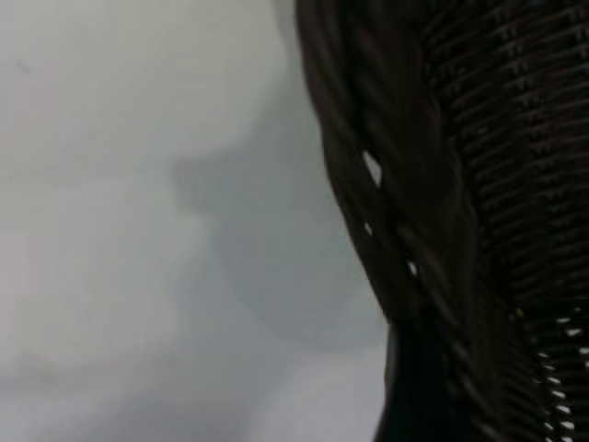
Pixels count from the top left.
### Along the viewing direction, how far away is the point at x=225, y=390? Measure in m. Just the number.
0.258

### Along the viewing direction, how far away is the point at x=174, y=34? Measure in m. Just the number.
0.207

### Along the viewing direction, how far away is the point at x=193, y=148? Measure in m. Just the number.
0.221

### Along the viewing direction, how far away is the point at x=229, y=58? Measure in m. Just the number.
0.210

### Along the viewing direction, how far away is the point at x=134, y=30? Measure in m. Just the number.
0.207

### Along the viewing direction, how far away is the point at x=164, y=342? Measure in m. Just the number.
0.249

